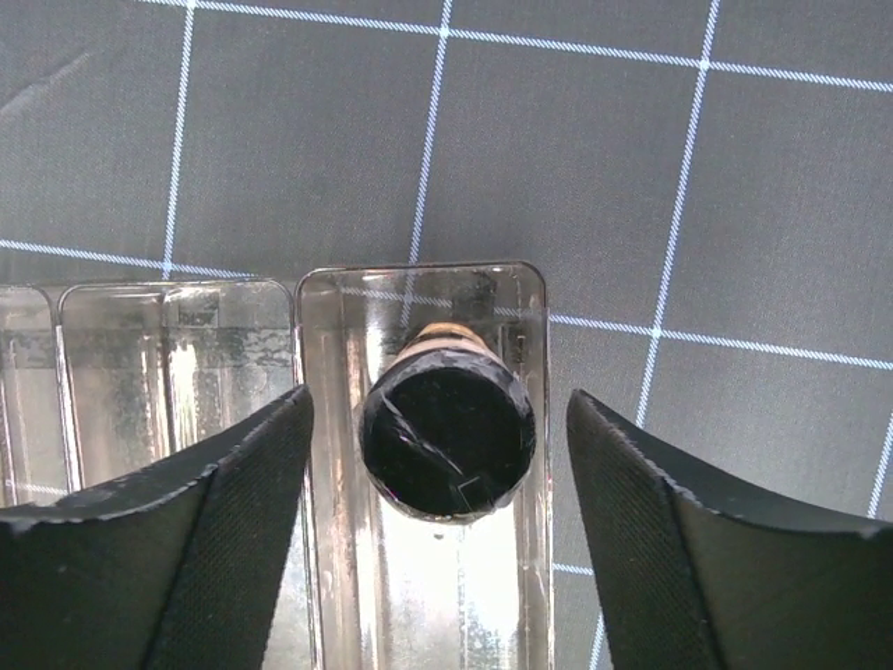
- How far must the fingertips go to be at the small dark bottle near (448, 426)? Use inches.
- about 1.1in
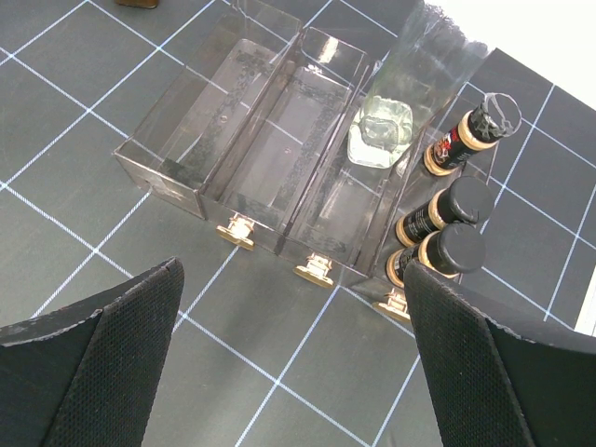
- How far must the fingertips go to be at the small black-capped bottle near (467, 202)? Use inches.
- about 7.9in
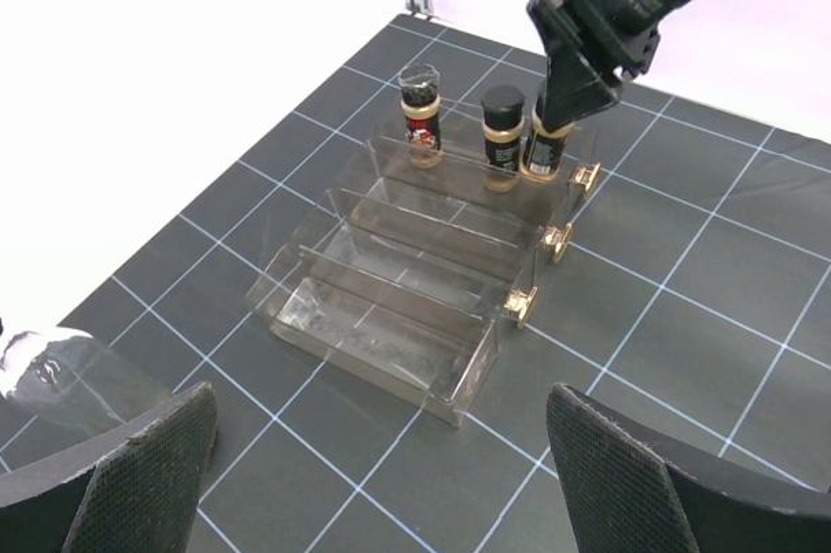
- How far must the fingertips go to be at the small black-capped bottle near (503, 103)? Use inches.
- about 17.3in
